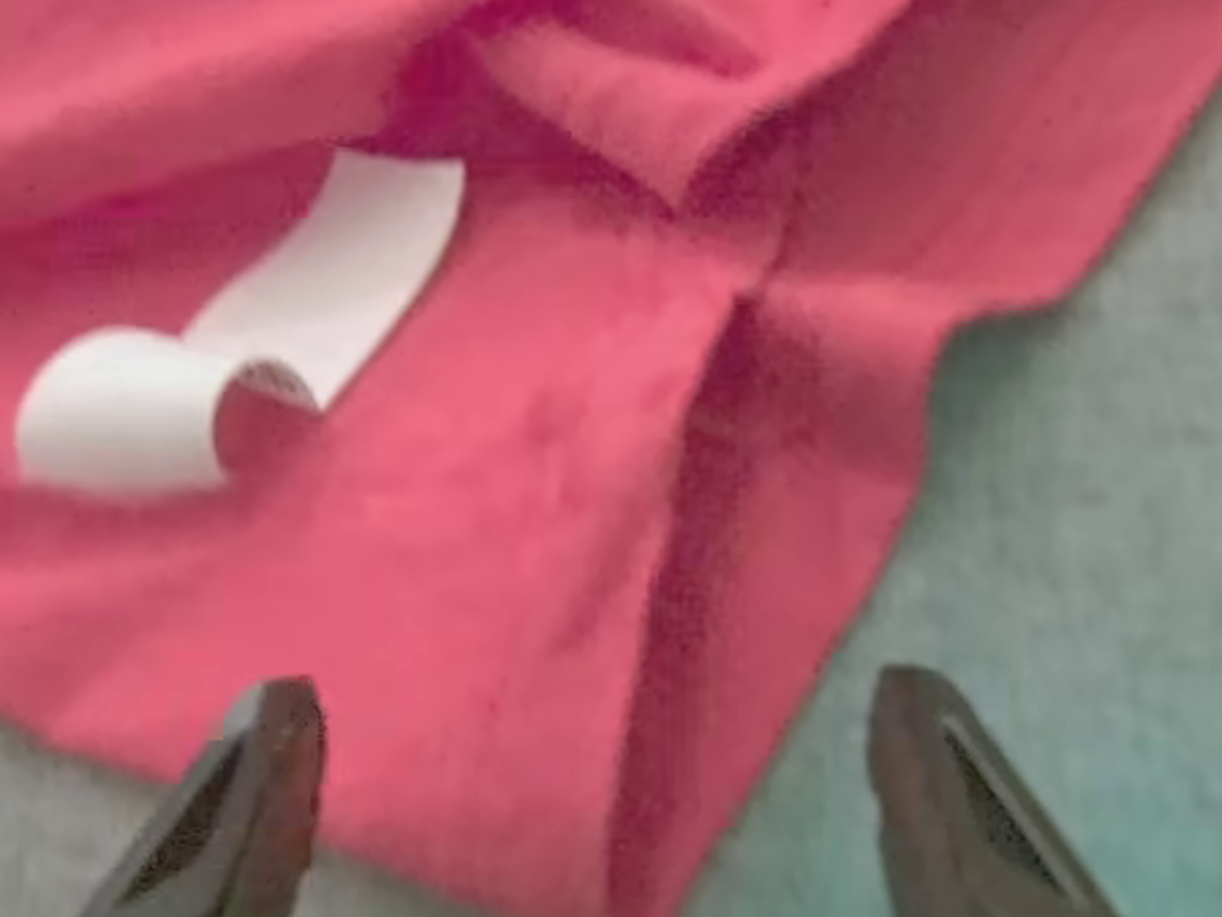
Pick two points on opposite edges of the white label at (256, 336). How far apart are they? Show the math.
Real span: about 5.6 cm
Endpoints: (42, 486), (461, 193)
Span in pixels = sqrt((461 - 42)^2 + (486 - 193)^2) = 511 px
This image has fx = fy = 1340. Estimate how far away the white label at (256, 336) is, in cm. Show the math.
Depth = focal length * real span / span in pixels = 1340 * 5.6 / 511 = 14.7 cm
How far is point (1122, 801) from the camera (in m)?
0.111
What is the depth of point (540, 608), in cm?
11.5
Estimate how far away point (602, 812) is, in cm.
11.0
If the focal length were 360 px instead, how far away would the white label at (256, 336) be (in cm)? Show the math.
Depth = focal length * real span / span in pixels = 360 * 5.6 / 511 = 3.9 cm
